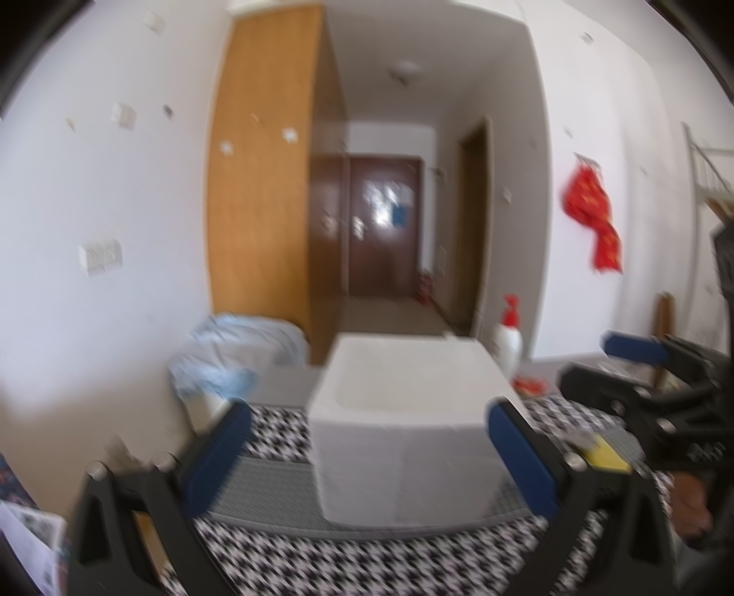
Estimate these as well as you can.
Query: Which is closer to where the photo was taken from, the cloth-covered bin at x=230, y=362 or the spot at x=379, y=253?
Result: the cloth-covered bin at x=230, y=362
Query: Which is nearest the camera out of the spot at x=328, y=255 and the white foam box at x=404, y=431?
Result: the white foam box at x=404, y=431
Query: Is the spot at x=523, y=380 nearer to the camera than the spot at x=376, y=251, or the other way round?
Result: the spot at x=523, y=380
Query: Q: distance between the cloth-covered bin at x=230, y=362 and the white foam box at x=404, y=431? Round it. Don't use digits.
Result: forty-two inches
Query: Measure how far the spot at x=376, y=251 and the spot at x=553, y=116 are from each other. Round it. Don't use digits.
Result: one hundred seventeen inches
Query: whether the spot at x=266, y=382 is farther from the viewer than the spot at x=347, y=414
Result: yes
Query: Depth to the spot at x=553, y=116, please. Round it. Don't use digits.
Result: forty inches
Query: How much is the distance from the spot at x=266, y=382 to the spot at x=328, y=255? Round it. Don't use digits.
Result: seventy inches
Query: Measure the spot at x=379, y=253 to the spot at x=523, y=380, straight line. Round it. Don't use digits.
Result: one hundred thirty-eight inches
